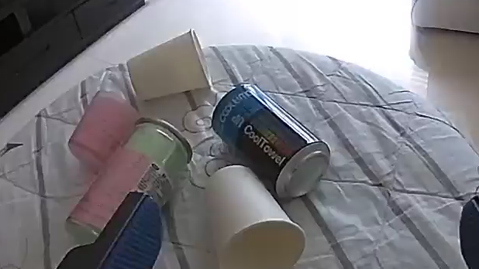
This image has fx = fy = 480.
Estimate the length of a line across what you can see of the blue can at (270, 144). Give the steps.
Actual size: about 12.5 cm
Endpoints: (218, 101), (317, 183)
Size in pixels = sqrt((317 - 218)^2 + (183 - 101)^2) = 129 px
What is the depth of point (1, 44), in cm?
156.7
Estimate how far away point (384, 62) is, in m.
1.785
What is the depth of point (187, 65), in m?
0.532
